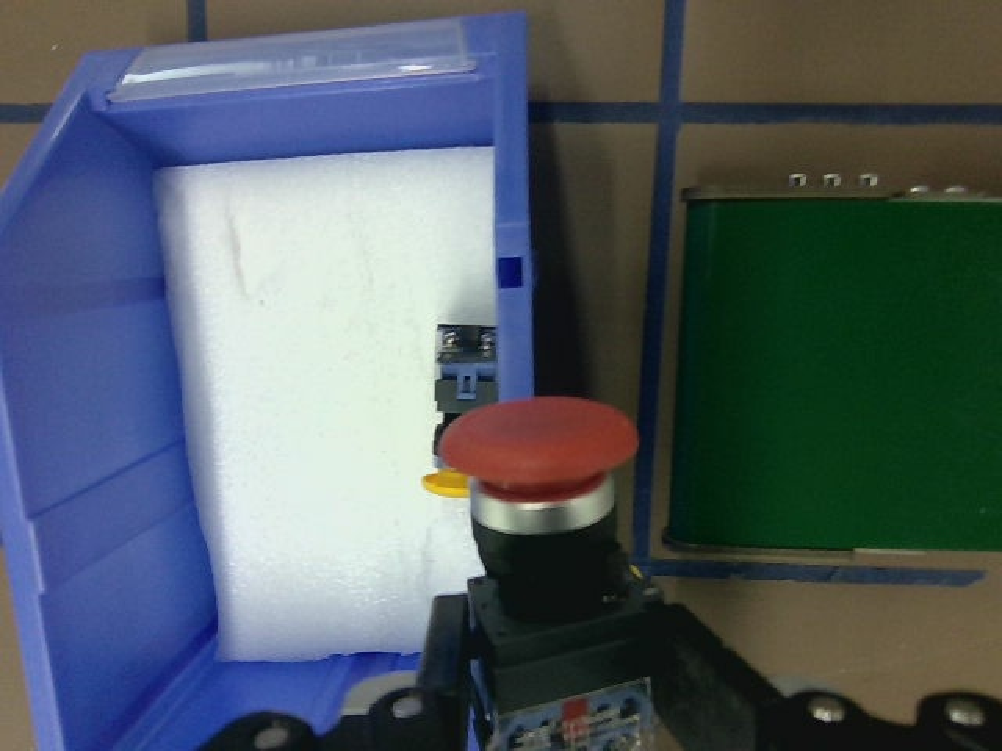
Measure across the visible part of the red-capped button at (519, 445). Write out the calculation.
Actual size ~ 4.1 cm
Opposite edges: (440, 445), (636, 445)
Size in pixels = 636 - 440 = 196 px
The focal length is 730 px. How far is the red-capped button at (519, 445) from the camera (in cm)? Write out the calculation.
Depth = focal length * actual size / size in pixels = 730 * 4.1 / 196 = 15.3 cm
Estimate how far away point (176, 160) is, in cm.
34.3
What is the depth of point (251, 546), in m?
0.372
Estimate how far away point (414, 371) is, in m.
0.352
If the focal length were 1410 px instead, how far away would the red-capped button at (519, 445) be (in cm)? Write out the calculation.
Depth = focal length * actual size / size in pixels = 1410 * 4.1 / 196 = 29.5 cm
